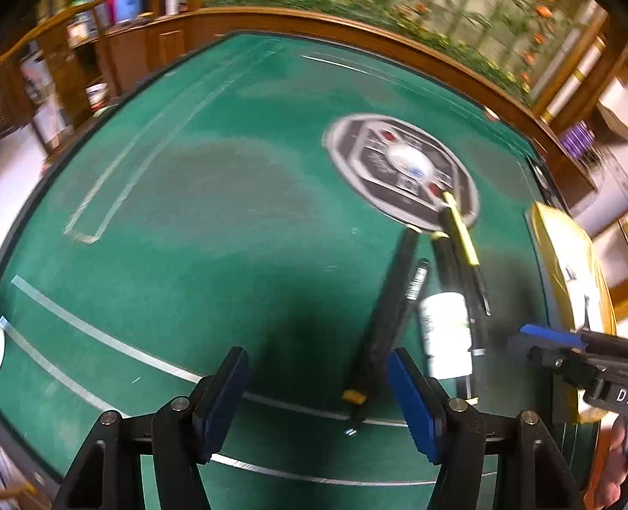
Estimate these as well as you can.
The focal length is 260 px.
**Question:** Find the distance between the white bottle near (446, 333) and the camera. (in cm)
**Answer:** 14.8 centimetres

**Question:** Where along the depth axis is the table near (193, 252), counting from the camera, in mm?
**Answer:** 174 millimetres

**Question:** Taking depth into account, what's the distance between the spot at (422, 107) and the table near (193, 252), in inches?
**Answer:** 16.4 inches

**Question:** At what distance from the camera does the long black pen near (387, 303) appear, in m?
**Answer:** 0.174 metres

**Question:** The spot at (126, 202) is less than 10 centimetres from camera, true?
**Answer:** no

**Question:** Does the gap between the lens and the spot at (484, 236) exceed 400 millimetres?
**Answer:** no

